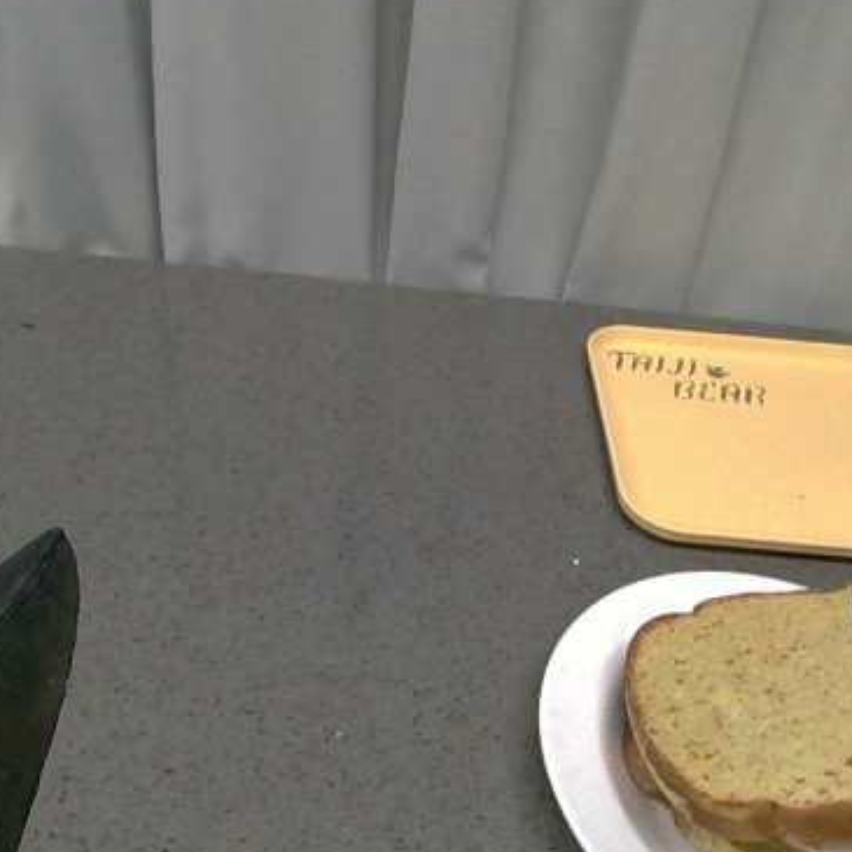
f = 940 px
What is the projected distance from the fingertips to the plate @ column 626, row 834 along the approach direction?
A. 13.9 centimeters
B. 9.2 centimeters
A.
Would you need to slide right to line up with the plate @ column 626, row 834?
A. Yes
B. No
A.
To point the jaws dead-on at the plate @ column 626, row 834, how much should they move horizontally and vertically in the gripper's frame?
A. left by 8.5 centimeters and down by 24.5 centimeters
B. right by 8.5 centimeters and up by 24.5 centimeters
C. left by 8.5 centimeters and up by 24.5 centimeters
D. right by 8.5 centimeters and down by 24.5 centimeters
D.
